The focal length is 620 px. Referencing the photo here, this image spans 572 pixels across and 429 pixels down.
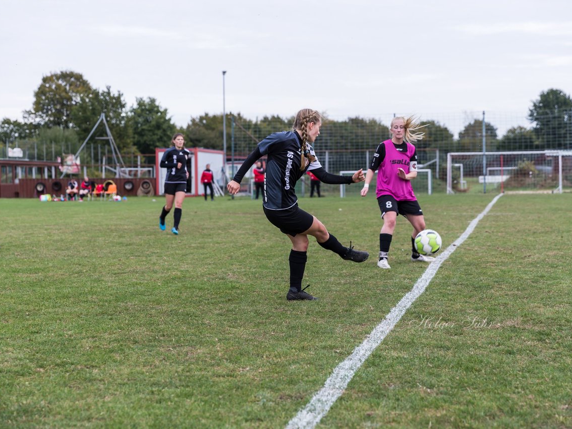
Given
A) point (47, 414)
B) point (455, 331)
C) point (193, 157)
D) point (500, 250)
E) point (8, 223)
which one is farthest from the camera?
point (193, 157)

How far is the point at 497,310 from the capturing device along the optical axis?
4949 mm

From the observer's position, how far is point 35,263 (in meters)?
7.86

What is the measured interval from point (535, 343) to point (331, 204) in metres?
17.9

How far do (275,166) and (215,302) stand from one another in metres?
1.31

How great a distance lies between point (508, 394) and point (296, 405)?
42.5 inches

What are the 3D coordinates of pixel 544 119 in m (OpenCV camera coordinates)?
(12.14, -4.45, 29.04)

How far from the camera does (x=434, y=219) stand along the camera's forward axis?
13751 mm

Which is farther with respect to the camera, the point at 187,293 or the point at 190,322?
the point at 187,293

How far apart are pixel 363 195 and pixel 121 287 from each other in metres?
2.83

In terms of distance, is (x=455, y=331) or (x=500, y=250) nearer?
(x=455, y=331)

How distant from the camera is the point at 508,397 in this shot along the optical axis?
308cm

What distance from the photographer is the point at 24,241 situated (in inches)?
408

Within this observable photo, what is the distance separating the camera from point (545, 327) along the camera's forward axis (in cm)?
441

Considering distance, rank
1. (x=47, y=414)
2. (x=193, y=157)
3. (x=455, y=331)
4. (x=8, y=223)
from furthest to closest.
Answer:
1. (x=193, y=157)
2. (x=8, y=223)
3. (x=455, y=331)
4. (x=47, y=414)

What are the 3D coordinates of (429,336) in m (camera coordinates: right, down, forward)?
(0.98, 0.83, 4.22)

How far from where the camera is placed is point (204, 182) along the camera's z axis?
93.8ft

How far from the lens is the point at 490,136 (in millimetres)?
29995

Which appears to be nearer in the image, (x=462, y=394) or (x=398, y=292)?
(x=462, y=394)

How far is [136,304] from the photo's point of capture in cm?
540

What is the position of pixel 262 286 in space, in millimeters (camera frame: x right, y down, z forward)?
(-234, 725, 6271)

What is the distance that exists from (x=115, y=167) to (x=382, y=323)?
42.2m

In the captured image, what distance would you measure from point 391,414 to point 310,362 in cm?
86
